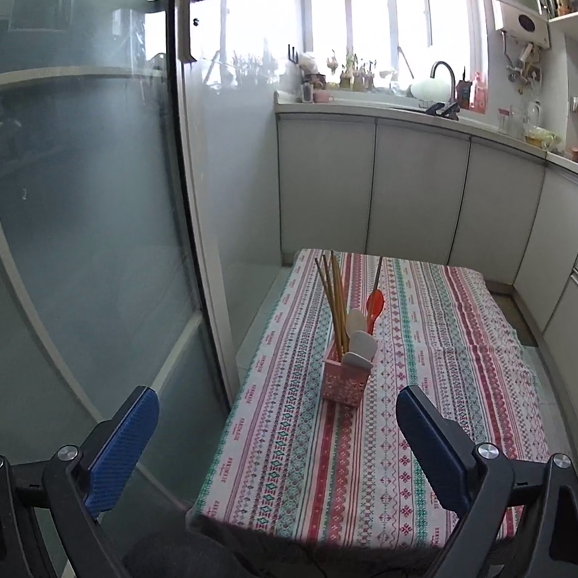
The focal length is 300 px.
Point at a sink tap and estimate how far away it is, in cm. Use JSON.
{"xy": [455, 79], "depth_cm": 101.5}
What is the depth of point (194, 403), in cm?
48.2
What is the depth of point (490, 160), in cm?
91.3
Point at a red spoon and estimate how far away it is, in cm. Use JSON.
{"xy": [374, 306], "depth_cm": 44.9}
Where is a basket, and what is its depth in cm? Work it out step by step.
Pixel: (343, 383)
Endpoints: (323, 369), (366, 383)
Span in the image = sqrt((366 - 323)**2 + (383 - 369)**2) = 45 px
Physical span ~ 7.0 cm
Distance = focal length * physical span / span in the image = 300 * 7.0 / 45 = 46.7 cm
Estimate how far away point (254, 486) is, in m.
0.370
